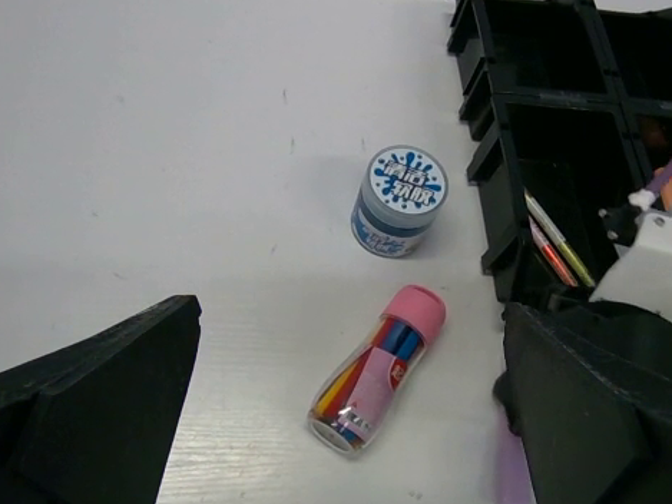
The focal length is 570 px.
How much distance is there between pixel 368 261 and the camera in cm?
46.3

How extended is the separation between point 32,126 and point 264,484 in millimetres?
343

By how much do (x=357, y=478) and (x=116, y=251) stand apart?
24.5 cm

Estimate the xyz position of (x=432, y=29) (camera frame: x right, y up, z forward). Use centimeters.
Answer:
(10.3, 23.8, 59.2)

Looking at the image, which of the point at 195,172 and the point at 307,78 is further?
the point at 307,78

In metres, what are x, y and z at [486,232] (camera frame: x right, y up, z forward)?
(0.132, 0.017, 0.486)

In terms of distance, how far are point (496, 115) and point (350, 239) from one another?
0.16 metres

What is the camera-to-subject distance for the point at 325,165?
1.635 feet

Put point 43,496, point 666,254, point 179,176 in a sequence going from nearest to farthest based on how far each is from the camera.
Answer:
point 43,496
point 666,254
point 179,176

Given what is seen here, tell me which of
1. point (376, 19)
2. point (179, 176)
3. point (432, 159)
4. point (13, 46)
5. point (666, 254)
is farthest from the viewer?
point (376, 19)

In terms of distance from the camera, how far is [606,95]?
1.561ft

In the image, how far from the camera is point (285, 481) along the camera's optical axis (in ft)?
1.25

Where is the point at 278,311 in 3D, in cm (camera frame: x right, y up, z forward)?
(-4.3, -4.5, 43.4)

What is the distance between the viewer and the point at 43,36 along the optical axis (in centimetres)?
51.7

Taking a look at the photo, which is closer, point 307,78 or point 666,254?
point 666,254

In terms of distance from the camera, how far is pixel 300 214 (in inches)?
18.63

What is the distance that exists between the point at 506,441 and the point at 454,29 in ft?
1.28

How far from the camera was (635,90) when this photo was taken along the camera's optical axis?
0.58 m

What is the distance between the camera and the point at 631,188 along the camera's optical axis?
1.449 ft

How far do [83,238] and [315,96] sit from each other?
0.780ft

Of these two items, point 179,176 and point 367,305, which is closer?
point 367,305

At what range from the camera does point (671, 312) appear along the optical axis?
0.32 meters

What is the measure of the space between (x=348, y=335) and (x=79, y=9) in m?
0.40
